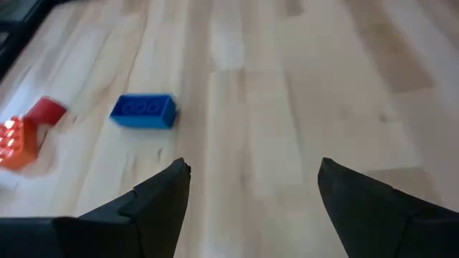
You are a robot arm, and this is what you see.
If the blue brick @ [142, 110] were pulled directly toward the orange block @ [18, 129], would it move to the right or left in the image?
Left
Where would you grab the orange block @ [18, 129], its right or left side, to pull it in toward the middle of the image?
Right
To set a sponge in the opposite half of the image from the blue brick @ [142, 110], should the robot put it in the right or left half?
Right
